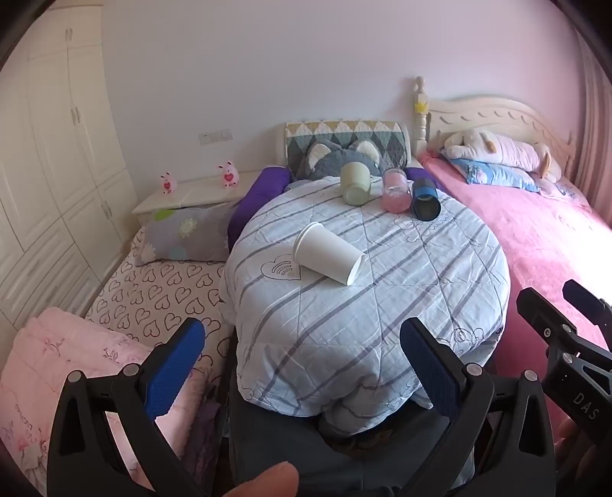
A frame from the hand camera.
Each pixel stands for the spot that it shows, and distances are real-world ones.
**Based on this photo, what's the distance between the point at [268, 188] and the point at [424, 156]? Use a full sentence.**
The distance from the point at [268, 188] to the point at [424, 156] is 97.2 centimetres.

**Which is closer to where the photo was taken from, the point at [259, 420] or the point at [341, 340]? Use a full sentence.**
Looking at the point at [259, 420] and the point at [341, 340], what sits nearer the lens is the point at [341, 340].

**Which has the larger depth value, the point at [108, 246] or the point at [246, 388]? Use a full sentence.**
Of the point at [108, 246] and the point at [246, 388], the one with the larger depth is the point at [108, 246].

